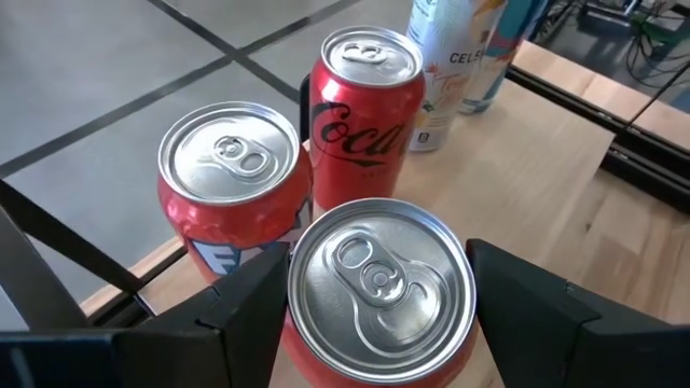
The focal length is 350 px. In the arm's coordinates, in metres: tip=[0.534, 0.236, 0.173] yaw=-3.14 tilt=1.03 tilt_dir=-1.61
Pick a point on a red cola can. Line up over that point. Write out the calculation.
Red cola can: pixel (380, 329)
Spot straight below the gripper: (379, 257)
Offset right in the image ≈ -0.003 m
Offset up in the image ≈ -0.025 m
Image right, in the arm's axes = (cos(yaw), sin(yaw)) = (cos(-3.14), sin(-3.14)) = (-1.000, -0.002)
Image up, in the arm's axes = (-sin(yaw), cos(yaw)) = (0.002, -1.000)
Move = offset right × image right + offset up × image up = -0.003 × (-1.000, -0.002) + (-0.025) × (0.002, -1.000) = (0.003, 0.025) m
Goal = tip + move = (0.534, 0.236) + (0.003, 0.025) = (0.537, 0.261) m
Distance to move = √(0.003² + 0.025²) = 0.025 m
Lined up before the move (within 0.02 m)? 0.025 ≥ 0.02, so no
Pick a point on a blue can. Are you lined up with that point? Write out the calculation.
Blue can: pixel (478, 98)
Spot straight below the gripper: (379, 257)
Offset right in the image ≈ 0.115 m
Offset up in the image ≈ 0.219 m
Image right, in the arm's axes = (cos(yaw), sin(yaw)) = (cos(-3.14), sin(-3.14)) = (-1.000, -0.002)
Image up, in the arm's axes = (-sin(yaw), cos(yaw)) = (0.002, -1.000)
Move = offset right × image right + offset up × image up = 0.115 × (-1.000, -0.002) + 0.219 × (0.002, -1.000) = (-0.115, -0.219) m
Goal = tip + move = (0.534, 0.236) + (-0.115, -0.219) = (0.419, 0.017) m
Distance to move = √((-0.115)² + (-0.219)²) = 0.247 m
Lined up (within 0.02 m)? 0.247 ≥ 0.02, so no
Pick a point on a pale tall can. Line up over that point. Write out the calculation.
Pale tall can: pixel (451, 26)
Spot straight below the gripper: (379, 257)
Offset right in the image ≈ 0.051 m
Offset up in the image ≈ 0.159 m
Image right, in the arm's axes = (cos(yaw), sin(yaw)) = (cos(-3.14), sin(-3.14)) = (-1.000, -0.002)
Image up, in the arm's axes = (-sin(yaw), cos(yaw)) = (0.002, -1.000)
Move = offset right × image right + offset up × image up = 0.051 × (-1.000, -0.002) + 0.159 × (0.002, -1.000) = (-0.051, -0.159) m
Goal = tip + move = (0.534, 0.236) + (-0.051, -0.159) = (0.483, 0.077) m
Distance to move = √((-0.051)² + (-0.159)²) = 0.167 m
Lined up before the move (within 0.02 m)? 0.167 ≥ 0.02, so no
